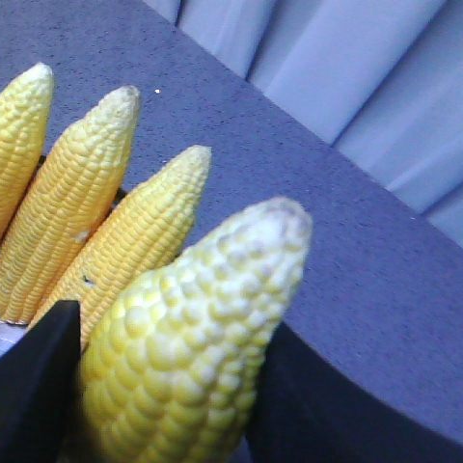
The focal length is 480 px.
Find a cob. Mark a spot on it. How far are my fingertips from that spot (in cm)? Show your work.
Where the fingertips would meet: at (163, 335), depth ~ 12.0 cm
Cob: at (172, 361), depth ~ 9.1 cm
Forward = object depth - fingertip depth = 9.1 - 12.0 = -2.9 cm
Right of the fingertips ~ 0.2 cm
Down from the fingertips ~ -0.3 cm
Distance = sqrt(forward**2 + right**2 + down**2) = sqrt((-2.9)**2 + 0.2**2 + (-0.3)**2) = 2.9 cm
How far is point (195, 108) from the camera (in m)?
0.55
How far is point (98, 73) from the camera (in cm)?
55.0
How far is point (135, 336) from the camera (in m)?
0.10
